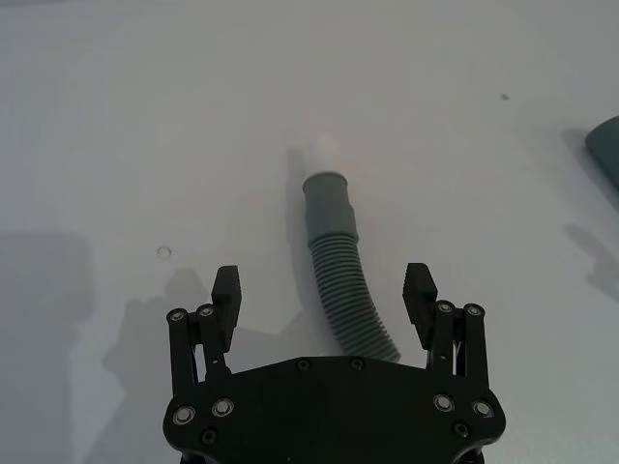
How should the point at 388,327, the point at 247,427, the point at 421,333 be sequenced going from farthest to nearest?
the point at 388,327 → the point at 421,333 → the point at 247,427

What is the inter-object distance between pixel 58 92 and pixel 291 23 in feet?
0.59

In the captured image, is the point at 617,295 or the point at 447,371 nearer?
the point at 447,371

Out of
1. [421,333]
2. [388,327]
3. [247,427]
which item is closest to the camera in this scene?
[247,427]

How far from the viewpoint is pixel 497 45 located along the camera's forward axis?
324mm

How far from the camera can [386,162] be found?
10.25 inches

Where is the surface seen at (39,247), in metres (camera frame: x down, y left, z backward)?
(0.008, 0.148, -0.206)

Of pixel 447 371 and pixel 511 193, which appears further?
pixel 511 193

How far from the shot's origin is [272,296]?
21.6 cm

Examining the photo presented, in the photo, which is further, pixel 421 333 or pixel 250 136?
pixel 250 136

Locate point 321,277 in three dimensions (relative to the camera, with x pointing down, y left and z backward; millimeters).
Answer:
(23, -7, -195)

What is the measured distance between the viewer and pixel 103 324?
0.20m

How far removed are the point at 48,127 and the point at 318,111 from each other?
0.576ft

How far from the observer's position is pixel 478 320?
14.3cm

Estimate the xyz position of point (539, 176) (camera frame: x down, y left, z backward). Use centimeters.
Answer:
(-4.0, -16.2, -26.5)

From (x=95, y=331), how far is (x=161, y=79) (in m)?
0.17

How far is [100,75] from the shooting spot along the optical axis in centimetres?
25.6

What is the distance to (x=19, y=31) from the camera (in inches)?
9.99

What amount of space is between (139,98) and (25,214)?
102 mm

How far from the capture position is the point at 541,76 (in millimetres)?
311

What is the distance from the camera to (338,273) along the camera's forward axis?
19.1 centimetres

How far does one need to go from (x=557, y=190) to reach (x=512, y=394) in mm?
146

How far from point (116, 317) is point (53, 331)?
0.098 feet
